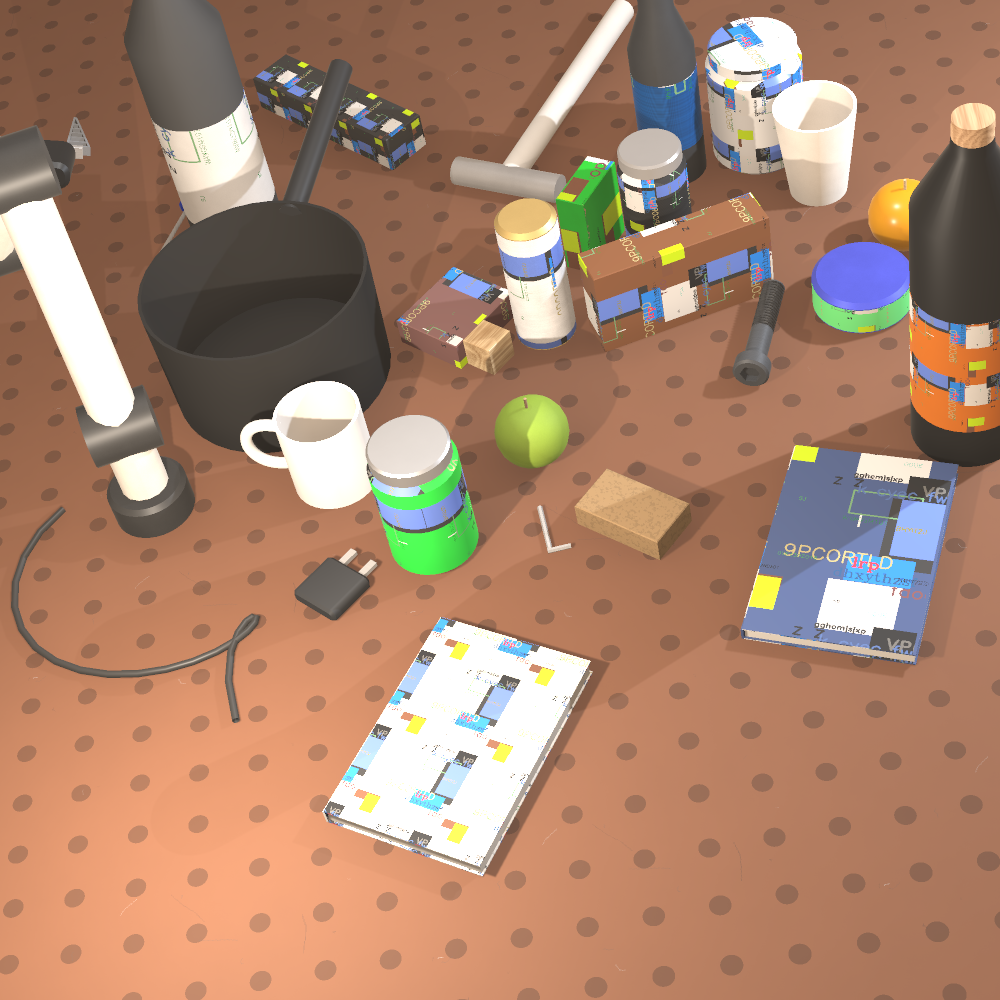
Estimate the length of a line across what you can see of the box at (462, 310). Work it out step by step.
Real size: about 8.6 cm
Endpoints: (423, 350), (490, 283)
Size in the image = sqrt((490 - 423)^2 + (350 - 283)^2) = 95 px
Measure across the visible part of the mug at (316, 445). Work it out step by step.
Real size: about 10.5 cm
Endpoints: (282, 399), (358, 500)
Size in the image = sqrt((358 - 282)^2 + (500 - 399)^2) = 126 px
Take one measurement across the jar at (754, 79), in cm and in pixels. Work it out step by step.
Real size: about 14.0 cm
Endpoints: (754, 17), (754, 173)
Size in the image = 173 - 17 = 156 px
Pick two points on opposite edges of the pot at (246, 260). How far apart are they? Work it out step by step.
Real size: about 19.2 cm
Endpoints: (144, 275), (364, 245)
Size in the image = sqrt((364 - 144)^2 + (275 - 245)^2) = 222 px
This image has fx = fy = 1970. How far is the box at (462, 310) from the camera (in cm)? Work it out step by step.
Distance from the camera = focal length * real size / size in the image = 1970 * 8.6 / 95 = 178.3 cm
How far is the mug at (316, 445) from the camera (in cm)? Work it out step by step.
Distance from the camera = focal length * real size / size in the image = 1970 * 10.5 / 126 = 164.2 cm
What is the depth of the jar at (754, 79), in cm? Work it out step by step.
Distance from the camera = focal length * real size / size in the image = 1970 * 14.0 / 156 = 176.8 cm
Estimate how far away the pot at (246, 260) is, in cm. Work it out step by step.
Distance from the camera = focal length * real size / size in the image = 1970 * 19.2 / 222 = 170.4 cm
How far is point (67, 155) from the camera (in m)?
1.720
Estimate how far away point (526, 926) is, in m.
1.346
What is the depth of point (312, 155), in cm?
175.7
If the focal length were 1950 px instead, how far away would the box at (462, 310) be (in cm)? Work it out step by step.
Distance from the camera = focal length * real size / size in the image = 1950 * 8.6 / 95 = 176.5 cm
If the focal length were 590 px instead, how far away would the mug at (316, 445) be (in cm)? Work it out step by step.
Distance from the camera = focal length * real size / size in the image = 590 * 10.5 / 126 = 49.2 cm
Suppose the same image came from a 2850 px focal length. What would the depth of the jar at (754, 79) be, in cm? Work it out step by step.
Distance from the camera = focal length * real size / size in the image = 2850 * 14.0 / 156 = 255.8 cm
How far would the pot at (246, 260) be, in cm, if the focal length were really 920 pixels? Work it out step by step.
Distance from the camera = focal length * real size / size in the image = 920 * 19.2 / 222 = 79.6 cm
